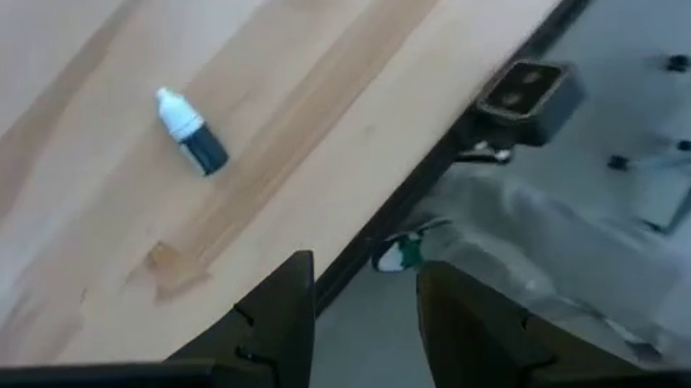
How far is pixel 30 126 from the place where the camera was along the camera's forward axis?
0.694ft

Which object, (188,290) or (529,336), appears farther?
(188,290)

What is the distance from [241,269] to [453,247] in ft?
3.354

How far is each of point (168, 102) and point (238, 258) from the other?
0.335 ft

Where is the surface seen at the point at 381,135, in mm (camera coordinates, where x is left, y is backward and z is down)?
(-22, -288, -37)

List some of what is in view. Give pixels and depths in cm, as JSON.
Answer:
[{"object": "loose vial", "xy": [192, 135], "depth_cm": 22.6}]

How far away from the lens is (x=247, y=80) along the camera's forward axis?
24.5 centimetres

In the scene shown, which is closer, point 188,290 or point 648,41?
point 188,290

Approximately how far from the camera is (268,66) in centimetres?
24.7

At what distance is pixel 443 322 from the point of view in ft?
0.282

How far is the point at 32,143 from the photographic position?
0.214 m

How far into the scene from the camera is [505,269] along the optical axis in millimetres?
1087

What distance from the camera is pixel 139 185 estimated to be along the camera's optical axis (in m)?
0.240

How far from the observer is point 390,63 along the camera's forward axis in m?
0.275

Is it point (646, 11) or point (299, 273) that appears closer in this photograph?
point (299, 273)

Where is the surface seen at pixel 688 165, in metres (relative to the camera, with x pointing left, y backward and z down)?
(-1.343, -1.808, -0.110)

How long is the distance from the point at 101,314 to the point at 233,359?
235 mm

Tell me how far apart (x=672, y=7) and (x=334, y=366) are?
1.623 meters
